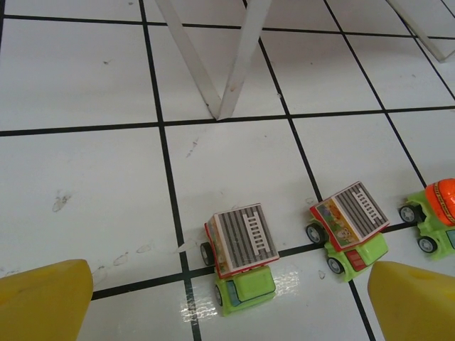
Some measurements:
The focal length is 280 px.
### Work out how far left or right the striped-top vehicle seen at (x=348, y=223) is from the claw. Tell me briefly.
6.4cm to the right or so.

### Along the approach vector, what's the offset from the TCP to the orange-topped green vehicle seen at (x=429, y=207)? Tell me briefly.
9.1cm more.

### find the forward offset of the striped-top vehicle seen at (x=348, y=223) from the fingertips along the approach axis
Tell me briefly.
Around 5.5cm forward.

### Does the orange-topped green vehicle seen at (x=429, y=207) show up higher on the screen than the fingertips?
Yes.

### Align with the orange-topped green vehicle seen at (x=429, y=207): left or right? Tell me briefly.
Going by the photo, right.

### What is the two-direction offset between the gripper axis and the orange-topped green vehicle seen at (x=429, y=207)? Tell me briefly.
Move 13.7cm to the right and 3.4cm down.

